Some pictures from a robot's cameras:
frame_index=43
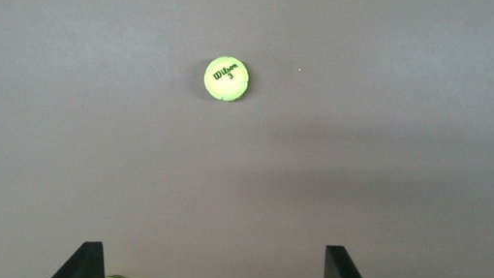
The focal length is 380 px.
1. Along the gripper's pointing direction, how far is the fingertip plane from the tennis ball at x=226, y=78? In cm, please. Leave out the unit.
41.3
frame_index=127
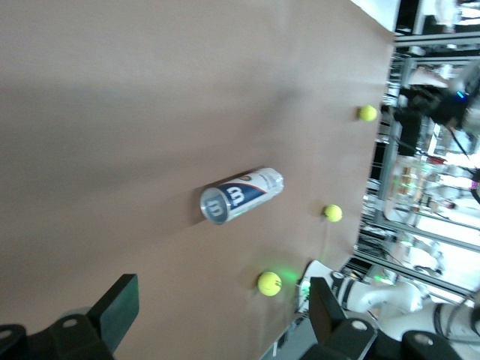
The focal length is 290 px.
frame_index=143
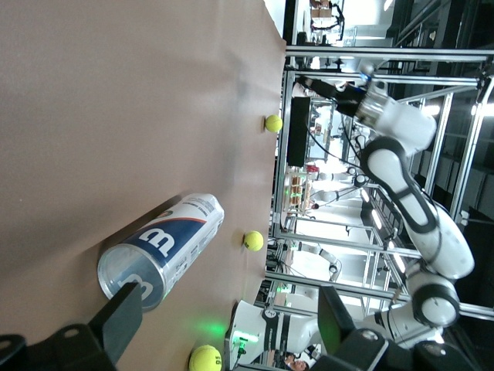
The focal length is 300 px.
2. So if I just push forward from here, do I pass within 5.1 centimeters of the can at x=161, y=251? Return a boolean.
False
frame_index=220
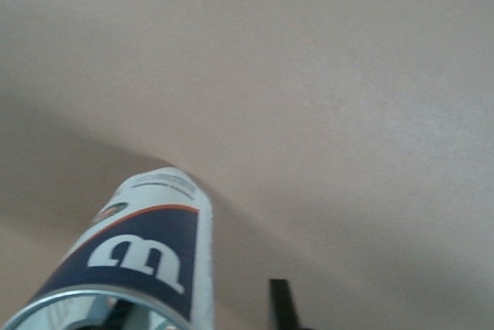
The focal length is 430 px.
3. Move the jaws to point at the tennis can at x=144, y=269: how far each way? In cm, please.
left: 2.4, up: 2.0
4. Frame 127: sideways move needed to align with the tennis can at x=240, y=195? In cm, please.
right: 0.5
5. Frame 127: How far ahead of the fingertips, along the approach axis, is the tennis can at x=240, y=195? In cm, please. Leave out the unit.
43.2
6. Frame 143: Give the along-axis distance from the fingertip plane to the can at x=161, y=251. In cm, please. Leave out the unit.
15.2
